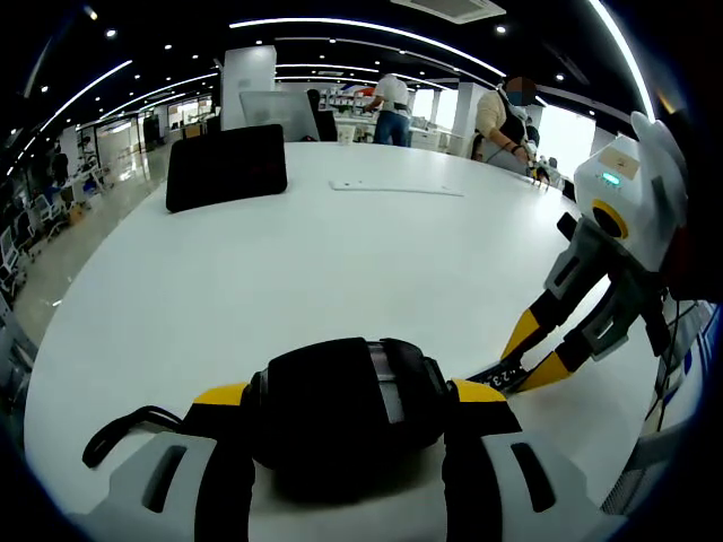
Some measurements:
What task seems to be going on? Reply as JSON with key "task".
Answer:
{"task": "pulling the blade out of a tape measure with two grippers"}
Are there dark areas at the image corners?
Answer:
Yes, the wide-angle view leaves the corners dark.
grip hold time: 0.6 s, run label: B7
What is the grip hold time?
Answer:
The grip hold time is 0.6 s.
How far away from the viewer does the black tape measure case @ column 345, row 412 sit? No need to be exact.
Answer:
around 6 centimeters
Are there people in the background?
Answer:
Yes, there are.
